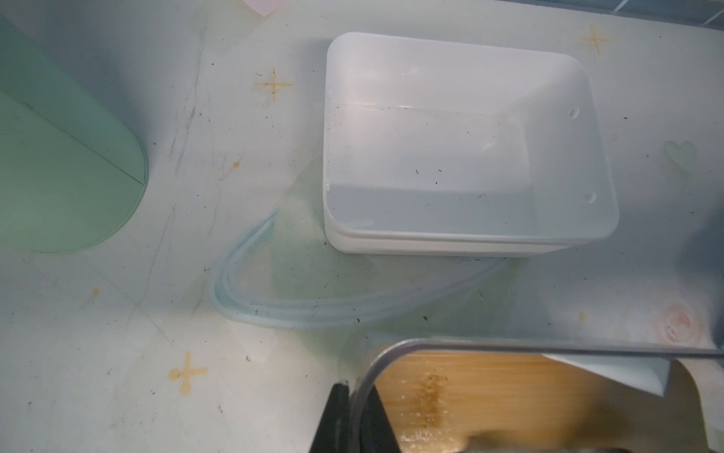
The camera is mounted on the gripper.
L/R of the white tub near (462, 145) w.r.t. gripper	right
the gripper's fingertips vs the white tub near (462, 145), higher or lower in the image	lower
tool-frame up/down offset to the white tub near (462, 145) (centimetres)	up by 5.9
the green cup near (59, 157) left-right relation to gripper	left
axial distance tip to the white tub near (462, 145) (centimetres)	17.2
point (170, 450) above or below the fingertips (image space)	below
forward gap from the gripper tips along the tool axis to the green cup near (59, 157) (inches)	2.9
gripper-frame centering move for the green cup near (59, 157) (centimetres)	left by 15.2 / up by 6.6
